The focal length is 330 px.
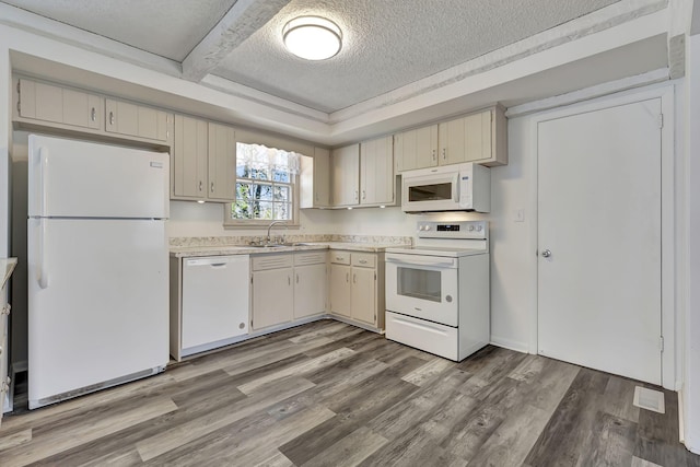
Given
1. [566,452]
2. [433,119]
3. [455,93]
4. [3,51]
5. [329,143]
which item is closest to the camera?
[566,452]

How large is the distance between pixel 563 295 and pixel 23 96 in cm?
443

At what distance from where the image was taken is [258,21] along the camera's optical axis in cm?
197

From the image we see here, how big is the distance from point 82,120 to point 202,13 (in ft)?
4.39

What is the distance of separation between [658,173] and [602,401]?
65.3 inches

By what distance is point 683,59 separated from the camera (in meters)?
2.05

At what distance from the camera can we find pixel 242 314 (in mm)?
3184

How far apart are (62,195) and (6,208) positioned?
290mm

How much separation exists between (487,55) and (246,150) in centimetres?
261

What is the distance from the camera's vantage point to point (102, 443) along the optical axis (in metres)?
1.75

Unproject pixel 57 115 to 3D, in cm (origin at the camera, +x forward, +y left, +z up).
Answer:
(244, 217, 88)

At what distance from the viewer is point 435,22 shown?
216 cm

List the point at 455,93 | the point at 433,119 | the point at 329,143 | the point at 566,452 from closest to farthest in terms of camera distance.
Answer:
the point at 566,452
the point at 455,93
the point at 433,119
the point at 329,143

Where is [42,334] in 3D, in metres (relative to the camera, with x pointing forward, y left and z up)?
(2.07, 1.94, -0.63)

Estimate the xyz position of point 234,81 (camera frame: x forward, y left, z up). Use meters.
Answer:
(3.02, 1.06, 1.40)

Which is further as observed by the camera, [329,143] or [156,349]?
[329,143]

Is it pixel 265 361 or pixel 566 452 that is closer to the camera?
pixel 566 452

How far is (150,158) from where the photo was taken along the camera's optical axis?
2471 millimetres

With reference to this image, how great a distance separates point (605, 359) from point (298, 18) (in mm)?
3390

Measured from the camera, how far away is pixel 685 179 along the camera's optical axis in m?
1.90

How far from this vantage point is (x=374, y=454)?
1.68 metres

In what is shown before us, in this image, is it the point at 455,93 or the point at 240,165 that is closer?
the point at 455,93

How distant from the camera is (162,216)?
2.53 m
